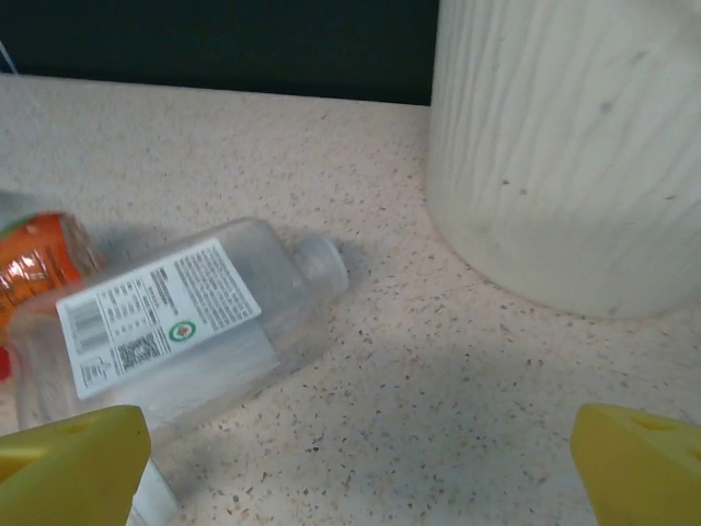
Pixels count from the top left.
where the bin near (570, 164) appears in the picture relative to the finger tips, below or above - above
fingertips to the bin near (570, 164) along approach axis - 12.7 cm
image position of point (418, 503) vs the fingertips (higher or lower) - lower
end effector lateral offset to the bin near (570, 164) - right: 9.7 cm
